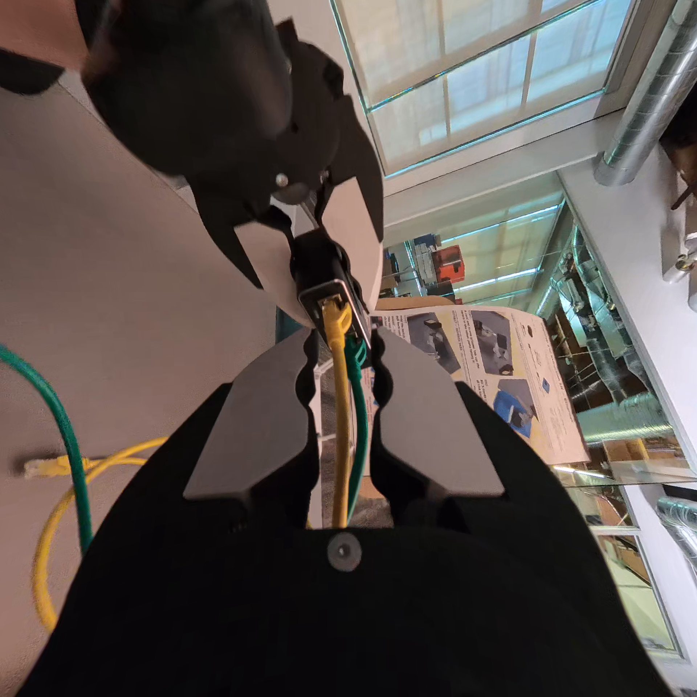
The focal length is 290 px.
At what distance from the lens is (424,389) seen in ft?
0.30

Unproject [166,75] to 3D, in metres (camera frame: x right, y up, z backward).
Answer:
(-0.036, 0.054, -0.058)

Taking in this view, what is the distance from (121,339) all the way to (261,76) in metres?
0.33

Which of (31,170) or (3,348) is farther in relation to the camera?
(31,170)

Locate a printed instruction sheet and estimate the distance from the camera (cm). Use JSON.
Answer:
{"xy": [490, 362], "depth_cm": 51.2}

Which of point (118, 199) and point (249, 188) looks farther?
point (118, 199)

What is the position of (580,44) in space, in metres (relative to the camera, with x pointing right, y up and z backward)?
(1.870, 2.456, -2.360)

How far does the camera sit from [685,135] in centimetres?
261.8

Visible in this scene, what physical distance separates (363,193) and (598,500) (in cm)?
514.2

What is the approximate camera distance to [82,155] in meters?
0.30

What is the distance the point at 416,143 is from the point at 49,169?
3.48 m

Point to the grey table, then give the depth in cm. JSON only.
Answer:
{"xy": [151, 339], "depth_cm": 33.1}

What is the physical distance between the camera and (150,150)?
6.8 centimetres

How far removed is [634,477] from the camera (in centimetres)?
241.6

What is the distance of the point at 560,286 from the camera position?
4163 mm

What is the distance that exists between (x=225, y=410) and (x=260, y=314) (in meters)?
0.48

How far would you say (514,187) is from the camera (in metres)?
3.21

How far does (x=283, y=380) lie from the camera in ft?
0.31

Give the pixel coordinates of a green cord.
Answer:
(356, 362)

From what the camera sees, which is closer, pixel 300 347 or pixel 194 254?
pixel 300 347
